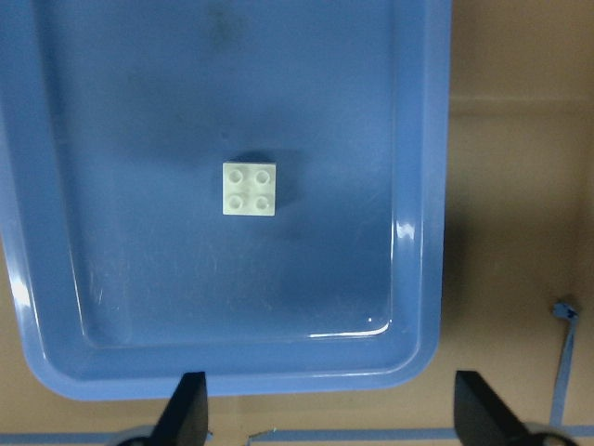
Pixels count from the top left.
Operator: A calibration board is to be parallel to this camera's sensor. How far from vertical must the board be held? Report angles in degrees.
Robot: 78
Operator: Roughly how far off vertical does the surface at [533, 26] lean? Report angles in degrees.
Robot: 90
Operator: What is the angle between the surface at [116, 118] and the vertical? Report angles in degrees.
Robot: 90
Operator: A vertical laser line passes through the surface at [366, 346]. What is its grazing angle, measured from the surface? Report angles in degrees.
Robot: 18
